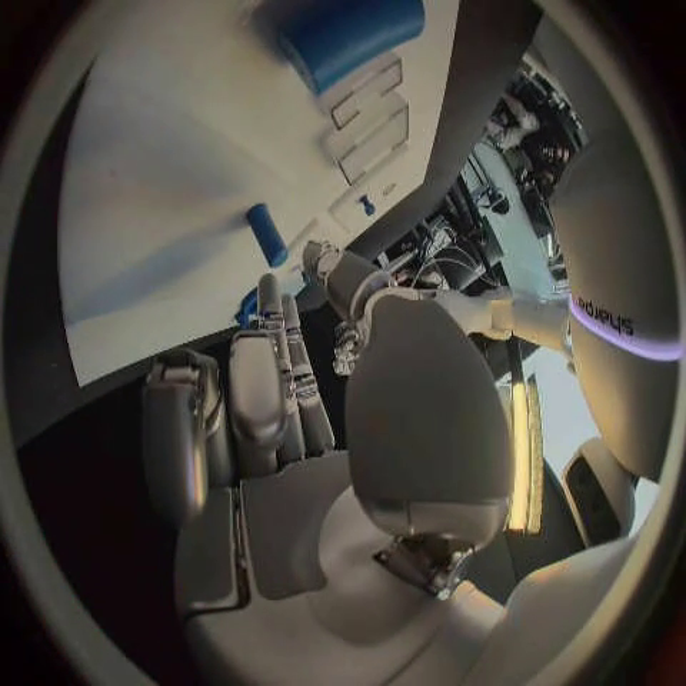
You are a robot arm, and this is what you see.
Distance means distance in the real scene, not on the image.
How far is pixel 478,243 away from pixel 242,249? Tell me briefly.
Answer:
I'd say 729mm.
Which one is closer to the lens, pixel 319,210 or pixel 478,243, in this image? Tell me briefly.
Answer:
It's pixel 319,210.
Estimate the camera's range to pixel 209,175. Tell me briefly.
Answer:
That's 81mm.
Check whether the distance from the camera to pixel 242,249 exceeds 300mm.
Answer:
no
